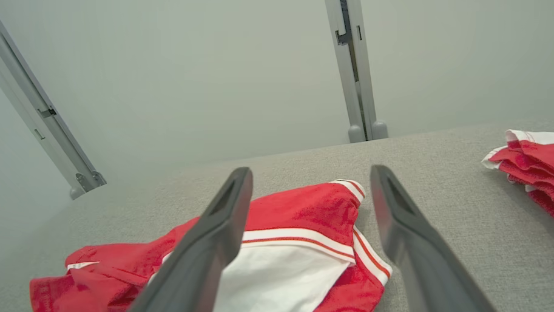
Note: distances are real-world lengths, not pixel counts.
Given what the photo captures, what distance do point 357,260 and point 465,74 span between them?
2.217 ft

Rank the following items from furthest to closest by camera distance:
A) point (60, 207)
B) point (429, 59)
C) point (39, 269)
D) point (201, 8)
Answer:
point (60, 207)
point (201, 8)
point (429, 59)
point (39, 269)

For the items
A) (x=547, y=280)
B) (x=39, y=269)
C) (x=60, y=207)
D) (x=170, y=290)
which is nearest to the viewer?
(x=170, y=290)

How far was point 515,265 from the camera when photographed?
0.752ft

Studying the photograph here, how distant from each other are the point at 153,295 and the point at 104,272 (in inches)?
11.12

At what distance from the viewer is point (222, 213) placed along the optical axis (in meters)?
0.087

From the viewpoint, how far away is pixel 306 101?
2.833 ft

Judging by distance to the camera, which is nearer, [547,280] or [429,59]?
[547,280]

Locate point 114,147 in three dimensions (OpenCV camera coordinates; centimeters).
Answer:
(-58.8, -3.0, 112.0)

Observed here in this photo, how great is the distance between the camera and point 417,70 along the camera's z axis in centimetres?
74.6

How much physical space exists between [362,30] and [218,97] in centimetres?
46.1

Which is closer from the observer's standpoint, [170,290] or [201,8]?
[170,290]

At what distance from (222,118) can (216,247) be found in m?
0.904

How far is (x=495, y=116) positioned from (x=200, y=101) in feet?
2.782

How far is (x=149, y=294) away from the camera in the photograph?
0.066 m

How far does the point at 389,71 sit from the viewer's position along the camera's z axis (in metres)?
0.766

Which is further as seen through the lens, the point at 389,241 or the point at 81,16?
the point at 81,16

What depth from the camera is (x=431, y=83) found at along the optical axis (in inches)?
29.59

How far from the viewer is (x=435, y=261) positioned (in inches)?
2.68

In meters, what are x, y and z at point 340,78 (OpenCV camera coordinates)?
(0.177, -0.214, 0.809)

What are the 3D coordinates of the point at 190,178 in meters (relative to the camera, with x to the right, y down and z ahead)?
(-0.157, 0.041, 0.562)

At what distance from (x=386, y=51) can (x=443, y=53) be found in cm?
14.2

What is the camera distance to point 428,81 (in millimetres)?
751
